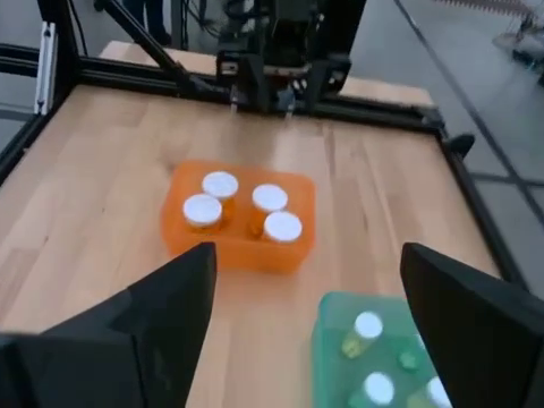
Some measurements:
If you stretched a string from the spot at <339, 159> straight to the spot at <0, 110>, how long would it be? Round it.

61 centimetres

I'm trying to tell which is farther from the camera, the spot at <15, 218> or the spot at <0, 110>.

the spot at <0, 110>

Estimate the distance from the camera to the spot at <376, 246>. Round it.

56 centimetres

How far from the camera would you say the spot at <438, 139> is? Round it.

81 centimetres

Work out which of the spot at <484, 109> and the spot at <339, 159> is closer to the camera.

the spot at <339, 159>

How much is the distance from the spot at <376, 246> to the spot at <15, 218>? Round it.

50 centimetres

